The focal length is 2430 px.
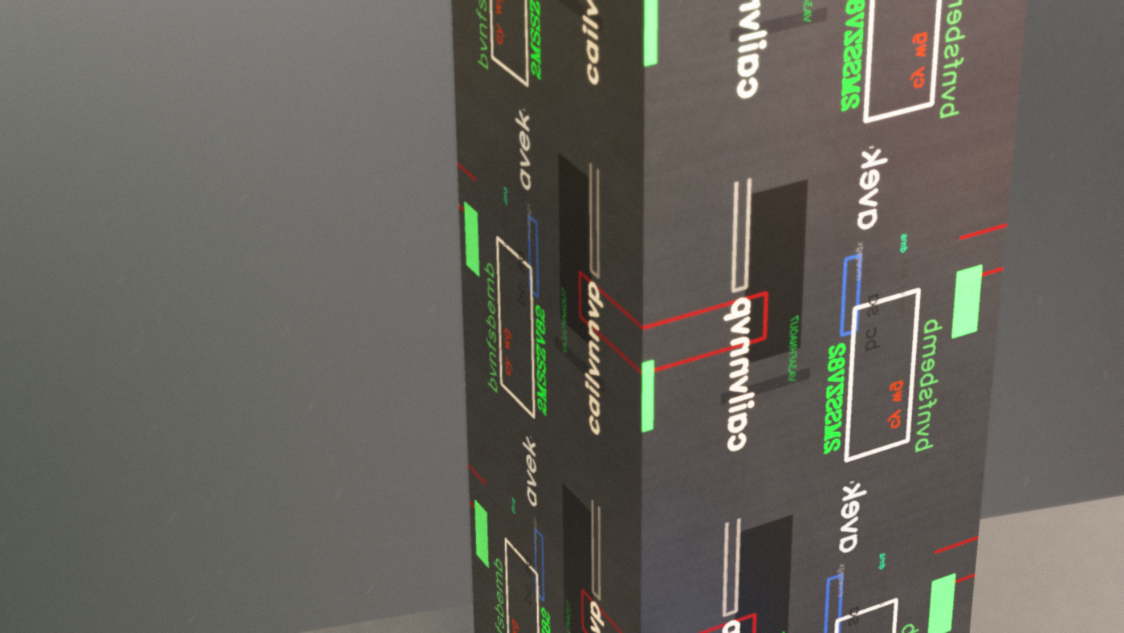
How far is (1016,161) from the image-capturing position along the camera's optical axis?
9.091 ft

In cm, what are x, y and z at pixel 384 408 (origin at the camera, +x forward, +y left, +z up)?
(232.7, 17.0, -8.8)

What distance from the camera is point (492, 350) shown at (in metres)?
0.455

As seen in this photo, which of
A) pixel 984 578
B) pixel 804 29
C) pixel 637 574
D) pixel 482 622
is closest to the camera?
pixel 804 29

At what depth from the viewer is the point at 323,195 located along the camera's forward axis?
2.717 meters

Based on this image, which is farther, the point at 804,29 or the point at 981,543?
the point at 981,543

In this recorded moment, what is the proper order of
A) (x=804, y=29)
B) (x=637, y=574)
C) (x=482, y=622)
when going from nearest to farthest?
1. (x=804, y=29)
2. (x=637, y=574)
3. (x=482, y=622)

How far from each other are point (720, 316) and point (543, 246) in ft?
0.124

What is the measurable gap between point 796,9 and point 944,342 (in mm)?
79

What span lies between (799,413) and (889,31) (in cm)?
7.0

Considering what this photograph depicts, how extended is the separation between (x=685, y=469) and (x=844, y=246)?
47mm

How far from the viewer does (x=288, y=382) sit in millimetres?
2370

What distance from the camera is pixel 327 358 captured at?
94.84 inches

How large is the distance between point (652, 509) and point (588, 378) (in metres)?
0.025

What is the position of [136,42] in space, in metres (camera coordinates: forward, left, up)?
(3.092, 0.542, 0.348)

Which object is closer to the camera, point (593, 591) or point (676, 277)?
point (676, 277)

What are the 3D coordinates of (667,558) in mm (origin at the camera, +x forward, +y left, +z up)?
(421, -18, -42)

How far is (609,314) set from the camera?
15.95 inches

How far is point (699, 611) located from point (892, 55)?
106 millimetres

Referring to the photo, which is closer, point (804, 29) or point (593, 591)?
point (804, 29)

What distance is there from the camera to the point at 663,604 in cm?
42.6

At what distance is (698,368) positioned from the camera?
405 millimetres

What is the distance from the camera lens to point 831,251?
0.408 metres
